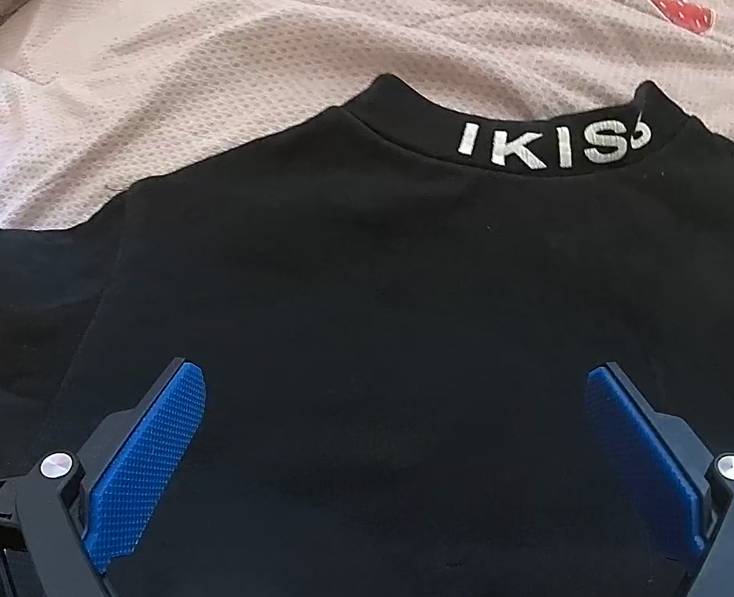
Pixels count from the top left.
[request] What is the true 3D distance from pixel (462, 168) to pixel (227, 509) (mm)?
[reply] My estimate is 152 mm.
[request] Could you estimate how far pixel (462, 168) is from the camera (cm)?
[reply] About 17.9 cm from the camera.
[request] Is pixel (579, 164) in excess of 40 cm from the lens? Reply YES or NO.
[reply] NO
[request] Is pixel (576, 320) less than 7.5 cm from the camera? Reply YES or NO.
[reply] NO
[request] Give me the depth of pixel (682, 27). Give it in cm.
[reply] Approximately 21.0 cm.
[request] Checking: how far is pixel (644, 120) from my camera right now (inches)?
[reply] 7.1 in, roughly.
